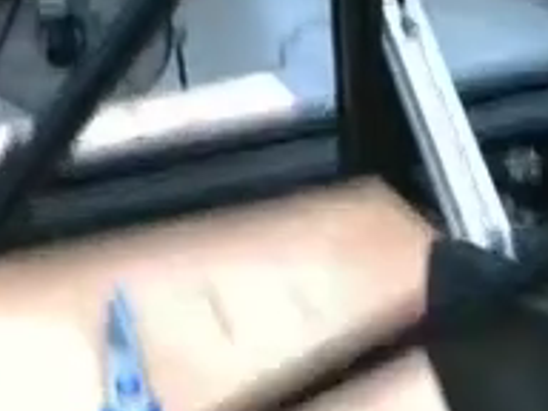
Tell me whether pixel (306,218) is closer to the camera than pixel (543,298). no
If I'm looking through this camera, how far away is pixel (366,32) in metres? 0.50
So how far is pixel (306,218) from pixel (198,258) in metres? 0.07
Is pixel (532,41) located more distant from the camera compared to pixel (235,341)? yes
